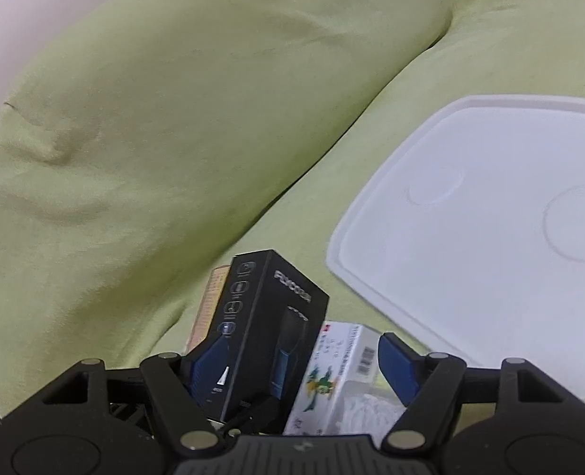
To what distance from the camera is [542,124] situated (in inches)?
8.49

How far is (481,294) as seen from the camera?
0.584ft

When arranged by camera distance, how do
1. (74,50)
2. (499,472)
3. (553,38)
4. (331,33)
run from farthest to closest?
(331,33)
(74,50)
(553,38)
(499,472)

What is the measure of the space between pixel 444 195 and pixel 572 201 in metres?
0.102

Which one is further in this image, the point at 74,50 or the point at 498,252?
the point at 74,50

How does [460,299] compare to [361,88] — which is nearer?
[460,299]

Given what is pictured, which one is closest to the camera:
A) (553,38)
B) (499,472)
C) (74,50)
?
(499,472)

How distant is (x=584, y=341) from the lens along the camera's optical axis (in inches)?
4.63

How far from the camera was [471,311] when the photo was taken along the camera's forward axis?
17.6 centimetres

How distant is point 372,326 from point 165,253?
0.345 metres

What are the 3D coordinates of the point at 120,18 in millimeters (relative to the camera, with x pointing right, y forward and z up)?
(-243, 385, 311)

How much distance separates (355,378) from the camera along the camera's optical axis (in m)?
0.193

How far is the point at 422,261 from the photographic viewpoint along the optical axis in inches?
8.90

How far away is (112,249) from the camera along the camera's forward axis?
0.445 metres

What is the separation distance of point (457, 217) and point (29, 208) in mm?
523

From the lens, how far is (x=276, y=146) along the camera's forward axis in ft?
1.614

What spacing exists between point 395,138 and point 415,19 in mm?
340

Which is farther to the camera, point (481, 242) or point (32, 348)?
point (32, 348)

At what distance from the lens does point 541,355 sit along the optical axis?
13.1 centimetres

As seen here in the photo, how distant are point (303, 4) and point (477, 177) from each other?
396 mm

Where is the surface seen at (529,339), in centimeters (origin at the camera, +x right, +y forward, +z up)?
(11.7, 14.1, -4.9)

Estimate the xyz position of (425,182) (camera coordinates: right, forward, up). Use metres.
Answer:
(0.109, 0.275, 0.047)

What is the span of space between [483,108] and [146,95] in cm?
40.2
